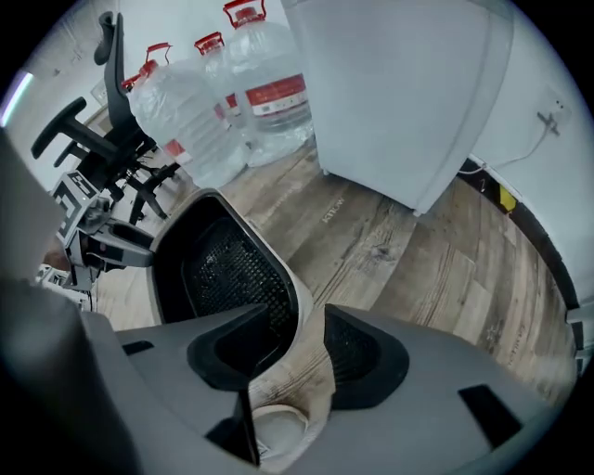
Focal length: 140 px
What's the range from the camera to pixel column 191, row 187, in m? 0.562
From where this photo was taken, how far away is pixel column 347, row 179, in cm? 36.8
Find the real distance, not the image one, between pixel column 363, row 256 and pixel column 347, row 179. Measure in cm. 22.3
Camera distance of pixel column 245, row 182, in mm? 469
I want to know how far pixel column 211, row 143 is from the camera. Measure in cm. 36.7
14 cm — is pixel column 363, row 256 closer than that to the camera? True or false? False
